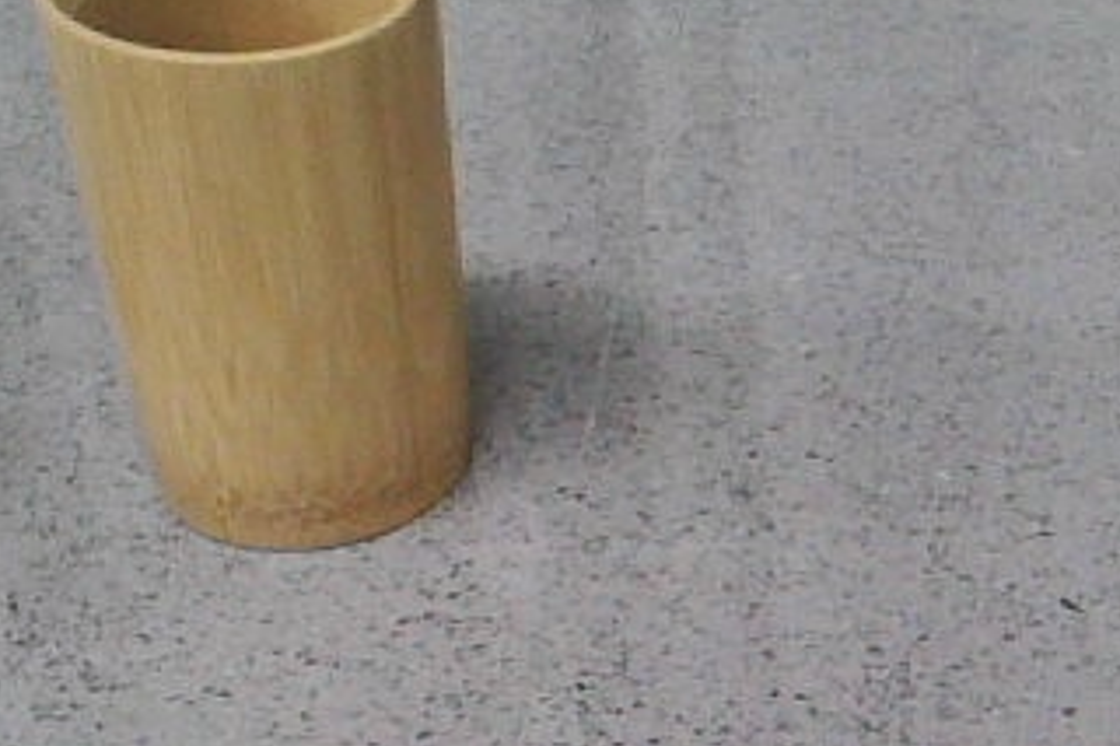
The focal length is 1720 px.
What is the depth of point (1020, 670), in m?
0.39
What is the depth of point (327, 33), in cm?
38.8
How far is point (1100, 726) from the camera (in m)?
0.38
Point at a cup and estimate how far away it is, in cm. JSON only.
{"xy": [246, 61], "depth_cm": 32.3}
